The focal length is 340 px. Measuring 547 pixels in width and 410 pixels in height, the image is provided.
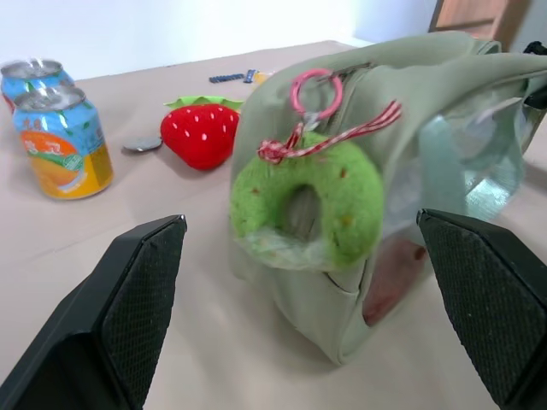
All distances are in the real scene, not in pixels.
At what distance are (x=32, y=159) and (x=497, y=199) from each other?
348mm

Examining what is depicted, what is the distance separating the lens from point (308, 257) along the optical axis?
5.29 inches

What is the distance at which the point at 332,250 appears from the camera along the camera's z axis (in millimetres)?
126

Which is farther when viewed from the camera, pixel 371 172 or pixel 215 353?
pixel 215 353

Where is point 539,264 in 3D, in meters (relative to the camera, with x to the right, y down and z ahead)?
(0.053, 0.012, 0.066)

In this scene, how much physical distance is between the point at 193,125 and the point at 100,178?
0.099 metres

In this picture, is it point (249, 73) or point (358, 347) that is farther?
point (249, 73)

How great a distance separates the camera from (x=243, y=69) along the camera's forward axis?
0.639 m

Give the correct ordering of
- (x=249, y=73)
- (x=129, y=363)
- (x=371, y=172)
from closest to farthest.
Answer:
(x=129, y=363) → (x=371, y=172) → (x=249, y=73)

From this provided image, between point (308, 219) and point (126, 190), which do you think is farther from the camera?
point (126, 190)

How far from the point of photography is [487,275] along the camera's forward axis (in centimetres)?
7.1

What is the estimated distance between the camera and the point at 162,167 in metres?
0.354

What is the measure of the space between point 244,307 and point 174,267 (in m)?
0.145

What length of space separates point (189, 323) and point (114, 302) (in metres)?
0.168

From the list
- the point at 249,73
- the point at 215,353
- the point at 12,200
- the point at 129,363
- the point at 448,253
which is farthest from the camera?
the point at 249,73

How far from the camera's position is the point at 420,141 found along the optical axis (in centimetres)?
14.0

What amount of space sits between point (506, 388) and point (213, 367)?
6.53 inches

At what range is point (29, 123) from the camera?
0.258m

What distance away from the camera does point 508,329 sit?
0.065 m

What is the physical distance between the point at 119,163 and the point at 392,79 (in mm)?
305

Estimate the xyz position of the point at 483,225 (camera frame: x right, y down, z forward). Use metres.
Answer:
(0.051, 0.005, 0.081)

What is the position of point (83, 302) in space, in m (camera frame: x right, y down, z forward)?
(-0.035, 0.018, 0.061)

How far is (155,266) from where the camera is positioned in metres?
0.079
